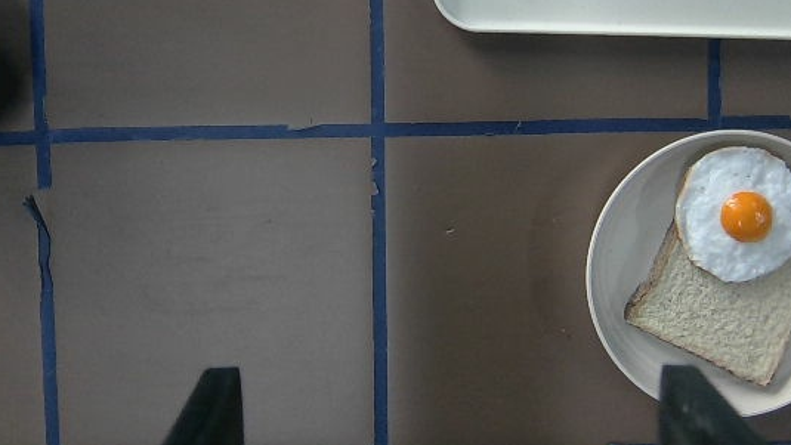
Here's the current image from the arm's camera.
1. Poking the plate at (635, 218) so it moves away from the image's vertical centre line: right or left side?
Left
2. Moving sideways at a steady speed, the bread at (731, 324) would exit the picture slowest by heading which way, left or right?
Left
3. Suppose the bread at (731, 324) were carried across to the other side of the gripper. Would the gripper then be to the right of it, as the camera sees it?
Yes
